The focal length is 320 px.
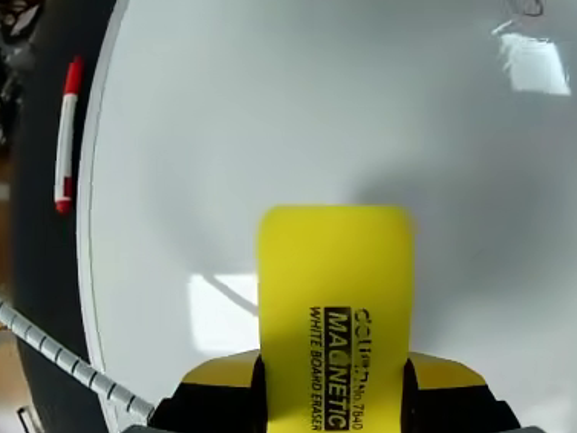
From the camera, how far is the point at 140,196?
215mm

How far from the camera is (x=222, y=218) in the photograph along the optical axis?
7.94 inches

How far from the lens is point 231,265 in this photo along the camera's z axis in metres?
0.20

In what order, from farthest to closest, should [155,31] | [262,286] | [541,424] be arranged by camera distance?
[155,31], [541,424], [262,286]

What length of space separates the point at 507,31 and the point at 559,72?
52 mm

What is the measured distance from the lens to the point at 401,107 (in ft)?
0.60

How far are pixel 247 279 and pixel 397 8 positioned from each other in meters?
0.21

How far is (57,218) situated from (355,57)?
0.28 meters

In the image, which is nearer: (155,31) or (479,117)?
(479,117)

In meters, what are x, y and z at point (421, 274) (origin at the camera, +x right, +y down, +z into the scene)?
(0.078, 0.035, 0.177)

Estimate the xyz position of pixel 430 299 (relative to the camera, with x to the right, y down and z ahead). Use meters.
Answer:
(0.084, 0.050, 0.175)

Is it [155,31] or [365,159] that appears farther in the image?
[155,31]

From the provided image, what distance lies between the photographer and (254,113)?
0.662 ft

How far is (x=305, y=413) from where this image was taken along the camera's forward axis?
0.09 metres

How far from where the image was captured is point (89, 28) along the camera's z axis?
9.82 inches

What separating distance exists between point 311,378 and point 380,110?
159mm

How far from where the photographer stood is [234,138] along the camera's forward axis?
0.20 meters

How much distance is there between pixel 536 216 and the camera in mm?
163

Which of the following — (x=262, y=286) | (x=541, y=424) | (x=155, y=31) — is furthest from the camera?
(x=155, y=31)

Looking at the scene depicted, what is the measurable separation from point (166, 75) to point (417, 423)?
0.25 meters

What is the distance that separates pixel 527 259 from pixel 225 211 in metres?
0.20

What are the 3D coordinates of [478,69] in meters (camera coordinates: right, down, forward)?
(0.125, -0.101, 0.175)

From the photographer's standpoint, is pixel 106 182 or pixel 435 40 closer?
pixel 435 40
